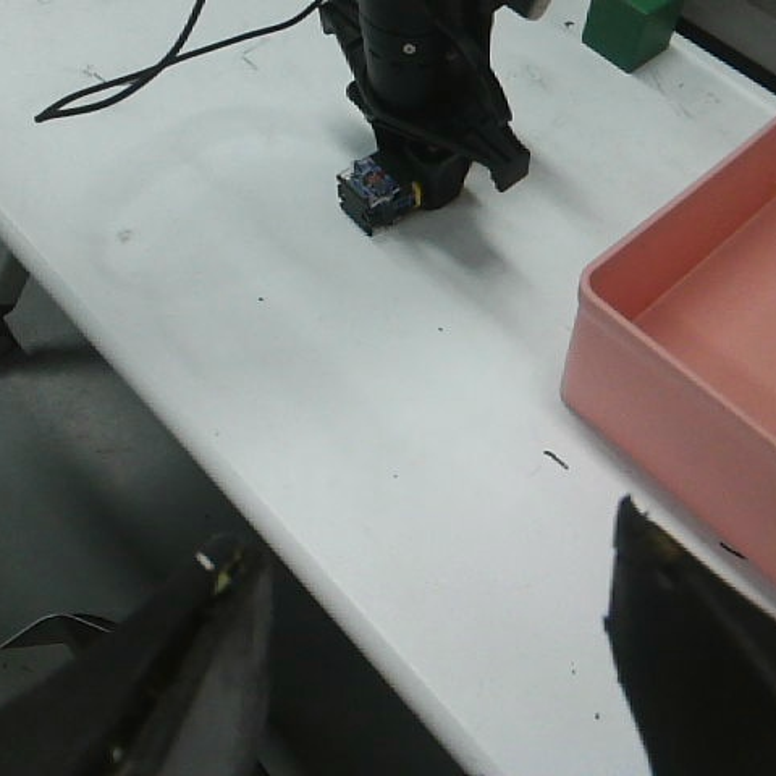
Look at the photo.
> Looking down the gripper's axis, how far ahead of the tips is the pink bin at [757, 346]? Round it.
Projected onto the approach axis, the distance from the fingertips to the pink bin at [757, 346] comes to 34 cm.
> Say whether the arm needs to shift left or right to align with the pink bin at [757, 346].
The lateral correction needed for the pink bin at [757, 346] is to the right.
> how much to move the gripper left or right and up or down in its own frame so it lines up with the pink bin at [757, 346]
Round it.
To line the gripper up with the pink bin at [757, 346] in its own frame, it should move 19 cm right and 8 cm down.
